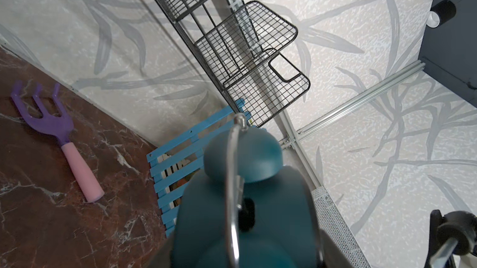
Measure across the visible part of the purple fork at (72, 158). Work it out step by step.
Real span ≈ 20.9 cm
Edge pixels: (35, 90), (95, 201)
Span in pixels = √((95 − 35)² + (201 − 90)²) = 126 px
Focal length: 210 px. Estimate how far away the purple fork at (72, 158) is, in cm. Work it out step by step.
Distance = focal length × real span / span in pixels = 210 × 20.9 / 126 = 34.8 cm
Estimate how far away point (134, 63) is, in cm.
49.4
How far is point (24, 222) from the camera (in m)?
0.272
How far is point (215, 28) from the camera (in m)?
0.476
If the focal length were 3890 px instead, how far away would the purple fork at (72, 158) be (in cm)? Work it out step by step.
Distance = focal length × real span / span in pixels = 3890 × 20.9 / 126 = 645.2 cm
